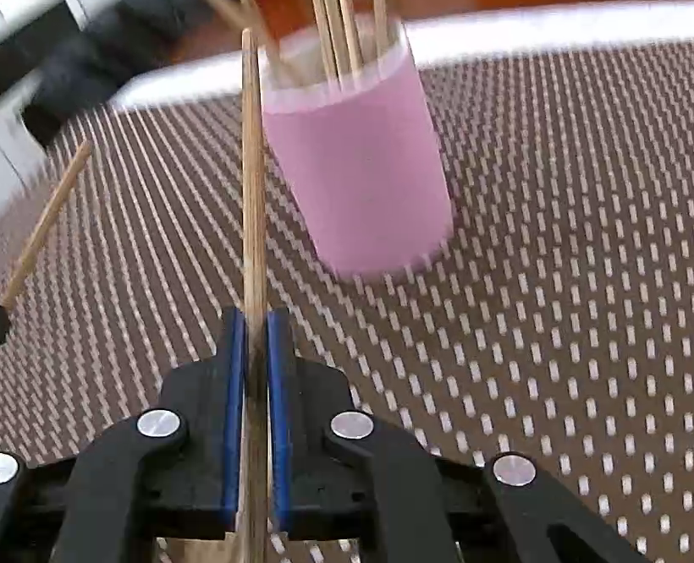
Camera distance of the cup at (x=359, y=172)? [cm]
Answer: 22.8 cm
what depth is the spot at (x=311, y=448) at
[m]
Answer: 0.086 m
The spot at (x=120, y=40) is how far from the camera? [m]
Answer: 0.684 m
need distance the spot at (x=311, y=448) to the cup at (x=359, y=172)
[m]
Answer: 0.162 m
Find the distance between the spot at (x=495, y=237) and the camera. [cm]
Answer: 26.5 cm
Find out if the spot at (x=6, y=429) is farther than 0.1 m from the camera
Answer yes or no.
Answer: yes
